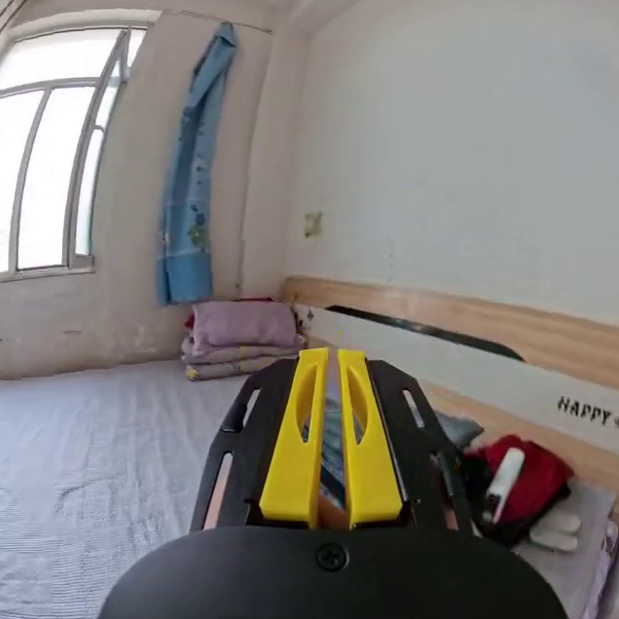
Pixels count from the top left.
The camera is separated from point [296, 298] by 1.95 metres.
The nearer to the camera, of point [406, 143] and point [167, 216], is point [406, 143].
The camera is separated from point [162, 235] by 1.66 metres.
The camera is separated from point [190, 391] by 1.34 metres.
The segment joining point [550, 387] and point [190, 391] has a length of 1.59 metres.
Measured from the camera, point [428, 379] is 1.04 metres away.
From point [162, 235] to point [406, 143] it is 1.55 metres.
